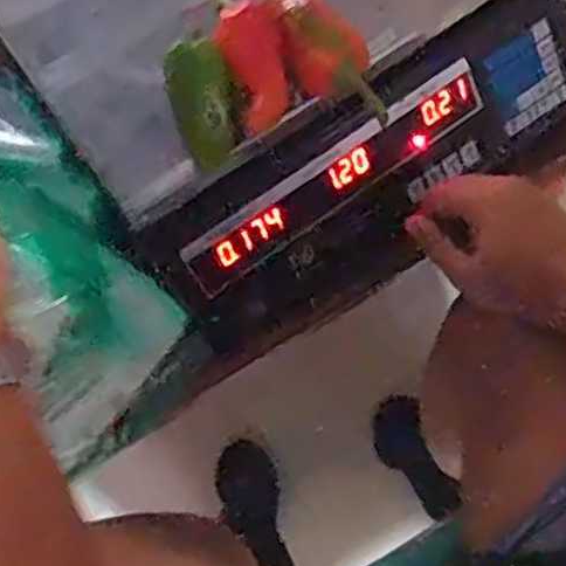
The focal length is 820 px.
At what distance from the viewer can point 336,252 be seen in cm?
59.7

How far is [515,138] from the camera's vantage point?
59.6 cm

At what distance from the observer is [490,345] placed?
19.99 inches

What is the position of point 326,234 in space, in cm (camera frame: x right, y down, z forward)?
(3.2, -3.5, 59.6)

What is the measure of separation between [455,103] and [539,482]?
26.3 centimetres

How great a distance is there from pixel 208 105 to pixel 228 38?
0.135ft

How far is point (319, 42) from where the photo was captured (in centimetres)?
49.8

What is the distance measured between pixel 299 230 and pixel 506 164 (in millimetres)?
159

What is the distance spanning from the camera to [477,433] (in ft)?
1.68

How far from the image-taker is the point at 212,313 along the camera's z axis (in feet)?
1.96

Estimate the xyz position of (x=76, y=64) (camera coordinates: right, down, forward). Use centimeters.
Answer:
(-13.0, -13.8, 52.8)

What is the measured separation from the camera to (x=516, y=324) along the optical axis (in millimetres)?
500

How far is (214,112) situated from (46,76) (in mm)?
115

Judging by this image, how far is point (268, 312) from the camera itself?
601 mm

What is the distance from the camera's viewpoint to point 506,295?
50.3cm

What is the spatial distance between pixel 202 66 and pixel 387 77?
0.13 m

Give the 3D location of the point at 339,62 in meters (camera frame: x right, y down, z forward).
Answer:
(0.035, -0.133, 0.500)

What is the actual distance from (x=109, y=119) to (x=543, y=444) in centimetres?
33.6
